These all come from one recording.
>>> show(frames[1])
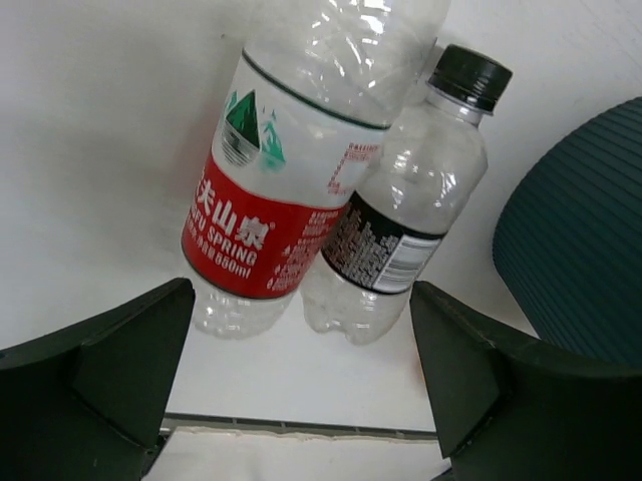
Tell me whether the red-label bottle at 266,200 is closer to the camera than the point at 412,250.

yes

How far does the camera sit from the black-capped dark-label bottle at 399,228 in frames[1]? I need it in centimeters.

17.4 cm

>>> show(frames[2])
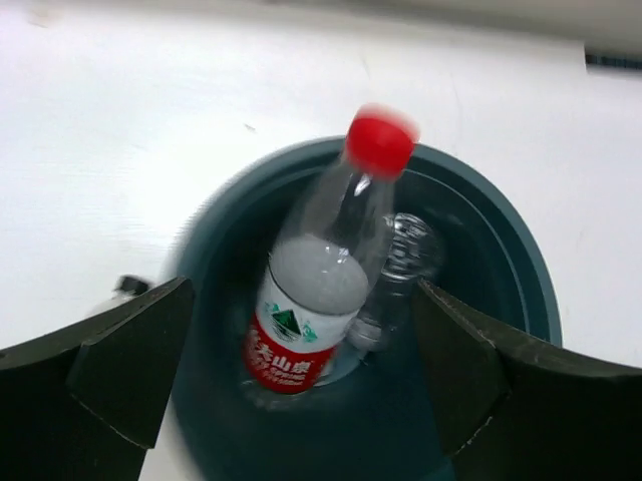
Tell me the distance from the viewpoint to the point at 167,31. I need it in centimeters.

46.5 cm

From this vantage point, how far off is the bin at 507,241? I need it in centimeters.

24.0 cm

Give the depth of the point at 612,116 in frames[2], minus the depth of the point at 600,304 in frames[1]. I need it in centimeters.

36.6 cm

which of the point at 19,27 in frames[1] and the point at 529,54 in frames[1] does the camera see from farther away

the point at 529,54 in frames[1]

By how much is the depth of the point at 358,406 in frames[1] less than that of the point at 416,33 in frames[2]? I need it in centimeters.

12.6 cm

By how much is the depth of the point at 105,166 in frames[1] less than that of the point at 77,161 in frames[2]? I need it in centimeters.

24.1 cm

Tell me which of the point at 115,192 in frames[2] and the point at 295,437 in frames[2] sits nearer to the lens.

the point at 295,437 in frames[2]

